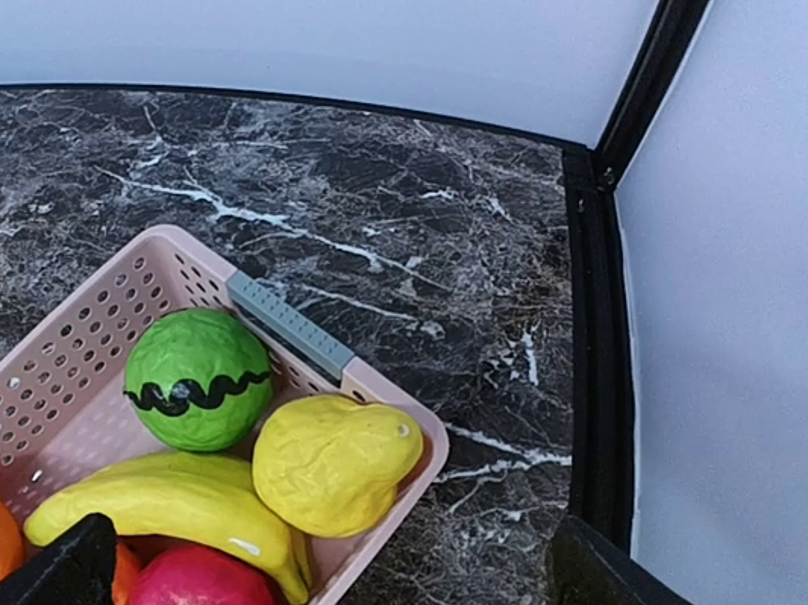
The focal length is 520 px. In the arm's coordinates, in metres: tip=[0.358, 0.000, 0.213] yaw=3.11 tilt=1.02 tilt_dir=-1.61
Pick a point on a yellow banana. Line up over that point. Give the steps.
Yellow banana: at (173, 501)
Going straight down, the gripper lands at: (334, 571)
Gap right in the image ≈ -0.076 m
Gap up in the image ≈ 0.031 m
Image right, in the arm's axes = (cos(yaw), sin(yaw)) = (cos(3.11), sin(3.11)) = (-1.000, 0.032)
Image up, in the arm's axes = (-sin(yaw), cos(yaw)) = (-0.032, -1.000)
Move = gap right × image right + gap up × image up = -0.076 × (-1.000, 0.032) + 0.031 × (-0.032, -1.000) = (0.075, -0.033) m
New position = tip + move = (0.358, 0.000) + (0.075, -0.033) = (0.433, -0.033) m
Distance to move = √(0.075² + (-0.033)²) = 0.082 m
Lined up already (within 0.02 m)? 0.082 ≥ 0.02, so no
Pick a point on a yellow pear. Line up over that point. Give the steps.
Yellow pear: at (335, 461)
Going straight down, the gripper lands at: (334, 571)
Gap right in the image ≈ 0.001 m
Gap up in the image ≈ 0.048 m
Image right, in the arm's axes = (cos(yaw), sin(yaw)) = (cos(3.11), sin(3.11)) = (-1.000, 0.032)
Image up, in the arm's axes = (-sin(yaw), cos(yaw)) = (-0.032, -1.000)
Move = gap right × image right + gap up × image up = 0.001 × (-1.000, 0.032) + 0.048 × (-0.032, -1.000) = (-0.003, -0.048) m
New position = tip + move = (0.358, 0.000) + (-0.003, -0.048) = (0.355, -0.048) m
Distance to move = √((-0.003)² + (-0.048)²) = 0.048 m
Lined up already (within 0.02 m)? 0.048 ≥ 0.02, so no
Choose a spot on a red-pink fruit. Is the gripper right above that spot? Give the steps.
Red-pink fruit: at (200, 599)
Going straight down, the gripper lands at: (334, 571)
Gap right in the image ≈ -0.060 m
Gap up in the image ≈ -0.016 m
Image right, in the arm's axes = (cos(yaw), sin(yaw)) = (cos(3.11), sin(3.11)) = (-1.000, 0.032)
Image up, in the arm's axes = (-sin(yaw), cos(yaw)) = (-0.032, -1.000)
Move = gap right × image right + gap up × image up = -0.060 × (-1.000, 0.032) + (-0.016) × (-0.032, -1.000) = (0.061, 0.014) m
New position = tip + move = (0.358, 0.000) + (0.061, 0.014) = (0.419, 0.014) m
Distance to move = √(0.061² + 0.014²) = 0.063 m
Lined up (within 0.02 m)? 0.063 ≥ 0.02, so no
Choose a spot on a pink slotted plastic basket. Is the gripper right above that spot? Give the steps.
Pink slotted plastic basket: at (44, 364)
Going straight down, the gripper lands at: (334, 571)
Gap right in the image ≈ -0.166 m
Gap up in the image ≈ 0.102 m
Image right, in the arm's axes = (cos(yaw), sin(yaw)) = (cos(3.11), sin(3.11)) = (-1.000, 0.032)
Image up, in the arm's axes = (-sin(yaw), cos(yaw)) = (-0.032, -1.000)
Move = gap right × image right + gap up × image up = -0.166 × (-1.000, 0.032) + 0.102 × (-0.032, -1.000) = (0.163, -0.107) m
New position = tip + move = (0.358, 0.000) + (0.163, -0.107) = (0.521, -0.107) m
Distance to move = √(0.163² + (-0.107)²) = 0.195 m
Lined up (within 0.02 m)? 0.195 ≥ 0.02, so no
